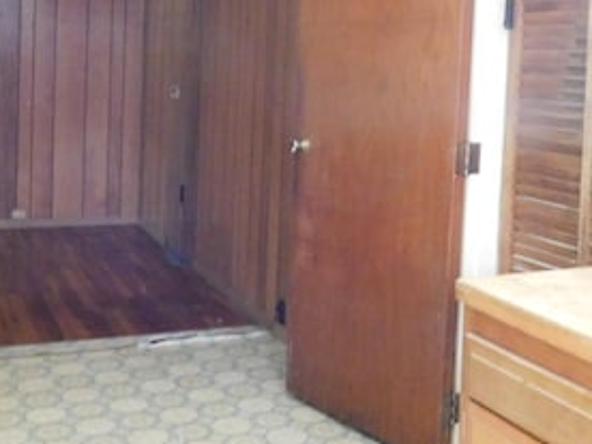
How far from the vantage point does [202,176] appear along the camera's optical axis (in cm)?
520

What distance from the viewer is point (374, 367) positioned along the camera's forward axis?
10.0 feet

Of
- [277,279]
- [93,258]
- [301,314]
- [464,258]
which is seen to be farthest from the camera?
[93,258]

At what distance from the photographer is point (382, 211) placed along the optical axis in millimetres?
2979

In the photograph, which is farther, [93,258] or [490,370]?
[93,258]

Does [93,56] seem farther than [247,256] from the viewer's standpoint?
Yes

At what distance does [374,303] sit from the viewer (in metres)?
3.05

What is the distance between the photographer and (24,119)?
6.27m

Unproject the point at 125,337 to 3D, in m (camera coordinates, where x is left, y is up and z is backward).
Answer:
(0.76, -0.51, -4.00)

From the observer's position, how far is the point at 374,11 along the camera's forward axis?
294cm

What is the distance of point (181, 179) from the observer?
5588mm

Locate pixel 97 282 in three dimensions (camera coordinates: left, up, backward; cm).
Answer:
(110, -32, -494)

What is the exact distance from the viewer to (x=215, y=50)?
16.2ft

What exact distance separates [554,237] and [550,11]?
0.64m

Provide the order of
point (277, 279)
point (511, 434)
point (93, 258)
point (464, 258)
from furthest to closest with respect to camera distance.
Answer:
point (93, 258)
point (277, 279)
point (464, 258)
point (511, 434)

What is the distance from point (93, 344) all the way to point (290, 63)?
1.51 metres

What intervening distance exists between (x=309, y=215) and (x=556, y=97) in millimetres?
1123

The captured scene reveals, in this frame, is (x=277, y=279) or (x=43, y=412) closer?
(x=43, y=412)

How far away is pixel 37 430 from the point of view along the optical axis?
305 cm

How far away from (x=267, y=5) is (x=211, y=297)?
1565mm

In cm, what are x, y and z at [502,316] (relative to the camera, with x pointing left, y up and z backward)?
(-35, -16, -152)

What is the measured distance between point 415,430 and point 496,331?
1.42m

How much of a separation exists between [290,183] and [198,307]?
1.01 m
